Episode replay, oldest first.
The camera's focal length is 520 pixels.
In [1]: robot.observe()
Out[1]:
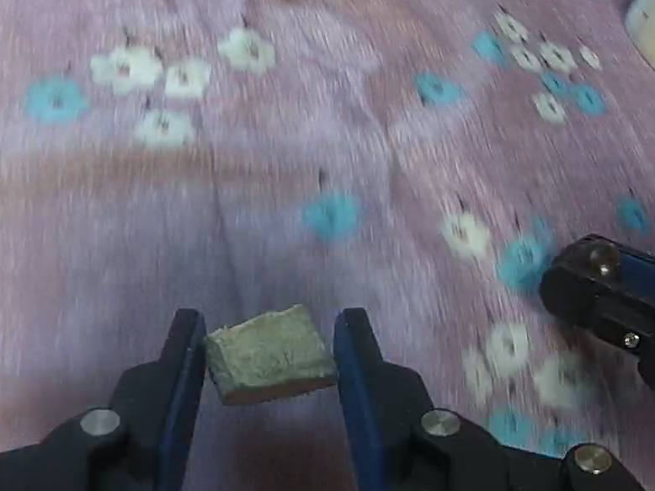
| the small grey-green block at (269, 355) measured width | 2.5 cm |
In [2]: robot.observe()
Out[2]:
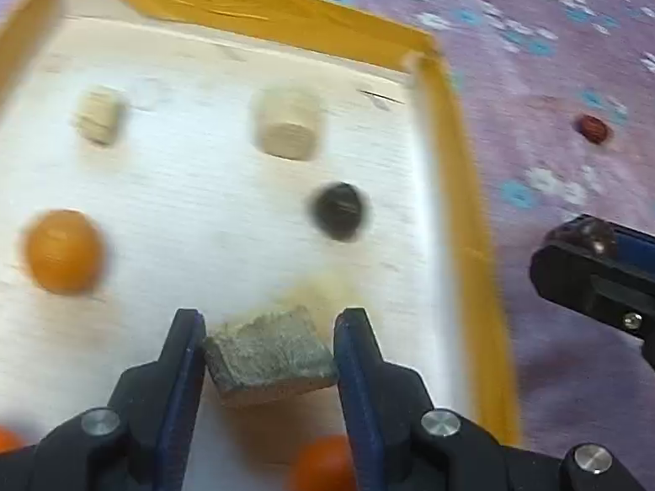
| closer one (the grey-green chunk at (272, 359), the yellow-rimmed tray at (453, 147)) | the grey-green chunk |
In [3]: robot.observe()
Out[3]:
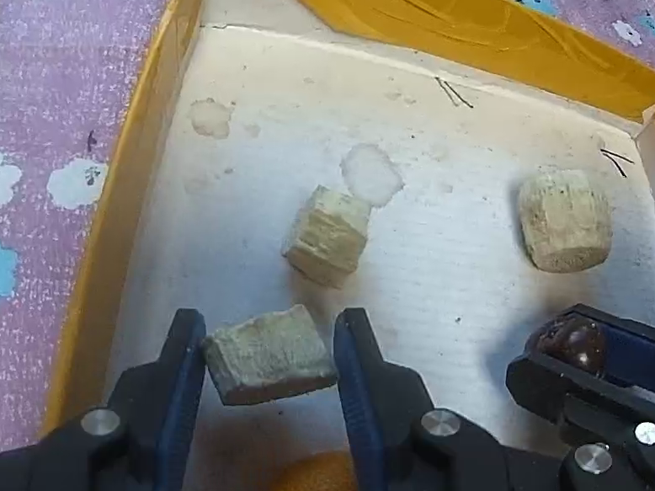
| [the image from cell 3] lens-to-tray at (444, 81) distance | 19.9 cm |
